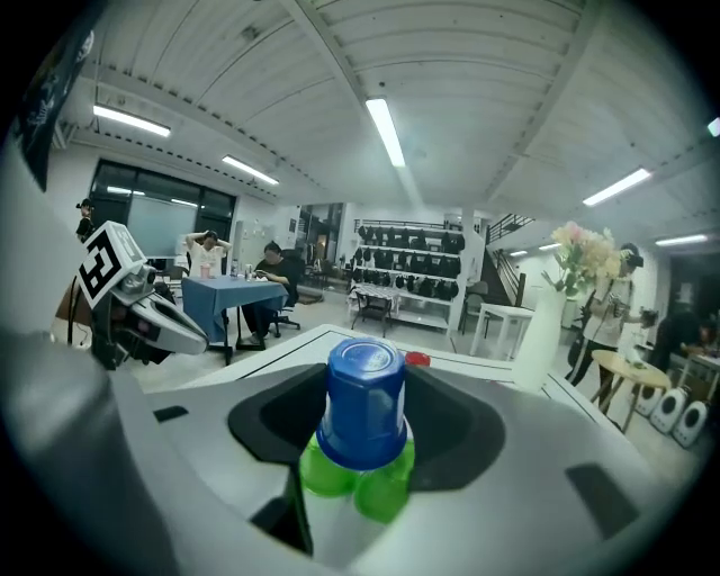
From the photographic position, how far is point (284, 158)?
8.557 ft

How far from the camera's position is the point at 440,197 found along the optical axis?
10.639 feet

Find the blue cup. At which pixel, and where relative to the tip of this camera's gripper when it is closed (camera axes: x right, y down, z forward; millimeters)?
[362,404], offset (6, 13, -26)

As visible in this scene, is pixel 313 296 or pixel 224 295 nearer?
pixel 224 295

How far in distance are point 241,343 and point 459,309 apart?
3.510 meters

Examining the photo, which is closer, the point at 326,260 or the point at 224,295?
the point at 224,295

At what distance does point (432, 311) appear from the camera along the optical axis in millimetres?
3561

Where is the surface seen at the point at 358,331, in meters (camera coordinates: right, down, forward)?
(-0.111, 0.764, 2.654)

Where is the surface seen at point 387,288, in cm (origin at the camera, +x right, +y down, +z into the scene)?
(41.7, 8.9, 313.7)

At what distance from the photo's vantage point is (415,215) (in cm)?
386.9

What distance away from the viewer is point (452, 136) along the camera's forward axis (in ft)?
5.461

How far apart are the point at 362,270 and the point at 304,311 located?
142.9 centimetres

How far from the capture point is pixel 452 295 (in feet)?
9.150

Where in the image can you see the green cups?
(326, 466)

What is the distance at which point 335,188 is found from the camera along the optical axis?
3909 millimetres

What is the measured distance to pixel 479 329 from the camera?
2013 mm

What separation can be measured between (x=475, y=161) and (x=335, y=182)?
292.4 centimetres

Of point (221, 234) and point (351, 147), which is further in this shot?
point (221, 234)

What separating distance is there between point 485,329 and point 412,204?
3.159 meters
